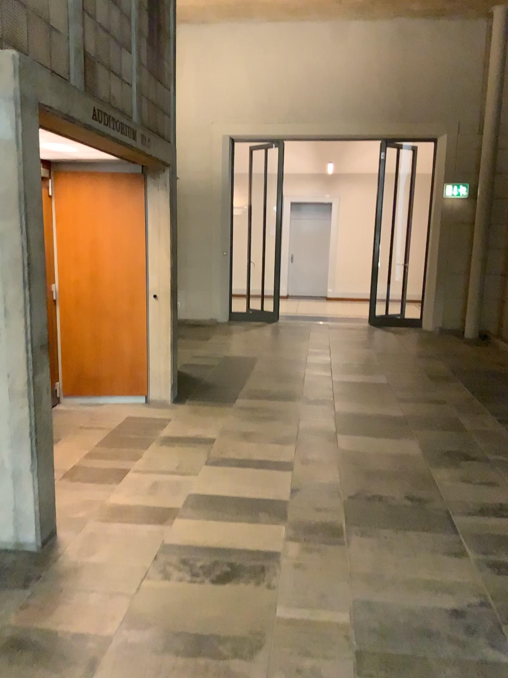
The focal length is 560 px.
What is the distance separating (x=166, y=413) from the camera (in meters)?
4.86

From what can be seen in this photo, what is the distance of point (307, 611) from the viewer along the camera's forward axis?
7.60 ft

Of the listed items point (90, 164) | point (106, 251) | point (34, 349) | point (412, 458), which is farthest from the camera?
point (106, 251)

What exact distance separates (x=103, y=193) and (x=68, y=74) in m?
1.47

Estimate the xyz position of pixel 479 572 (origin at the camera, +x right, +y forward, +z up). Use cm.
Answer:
(105, 263, -112)

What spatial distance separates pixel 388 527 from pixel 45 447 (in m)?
1.83

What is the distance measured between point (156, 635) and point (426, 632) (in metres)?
1.05

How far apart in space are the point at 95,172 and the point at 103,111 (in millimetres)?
1370

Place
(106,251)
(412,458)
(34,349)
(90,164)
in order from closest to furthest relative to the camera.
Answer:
1. (34,349)
2. (412,458)
3. (90,164)
4. (106,251)

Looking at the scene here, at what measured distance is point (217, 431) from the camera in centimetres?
441

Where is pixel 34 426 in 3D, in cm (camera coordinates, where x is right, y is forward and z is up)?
(-103, 266, -45)

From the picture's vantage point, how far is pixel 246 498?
131 inches

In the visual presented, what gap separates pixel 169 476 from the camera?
3.60 m

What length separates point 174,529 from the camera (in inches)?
116

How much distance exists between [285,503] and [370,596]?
899 millimetres

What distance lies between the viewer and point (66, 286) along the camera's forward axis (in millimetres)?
4906

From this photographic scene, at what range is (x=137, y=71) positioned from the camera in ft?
15.2

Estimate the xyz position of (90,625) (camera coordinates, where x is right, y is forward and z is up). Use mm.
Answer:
(-641, 2215, -1152)

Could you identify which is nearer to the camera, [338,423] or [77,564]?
[77,564]

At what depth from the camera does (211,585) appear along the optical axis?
2482mm

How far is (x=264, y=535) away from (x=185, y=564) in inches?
18.5

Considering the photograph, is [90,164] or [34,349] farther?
[90,164]

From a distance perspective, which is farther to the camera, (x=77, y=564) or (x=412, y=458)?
(x=412, y=458)
